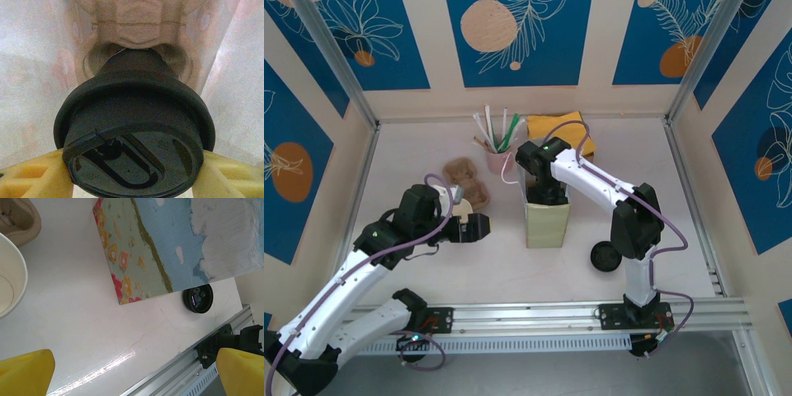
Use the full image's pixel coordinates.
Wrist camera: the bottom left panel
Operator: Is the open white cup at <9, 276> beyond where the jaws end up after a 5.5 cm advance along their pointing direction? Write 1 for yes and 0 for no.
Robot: 1
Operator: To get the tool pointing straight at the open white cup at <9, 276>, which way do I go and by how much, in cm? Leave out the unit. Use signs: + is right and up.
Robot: (-16.1, +0.6)
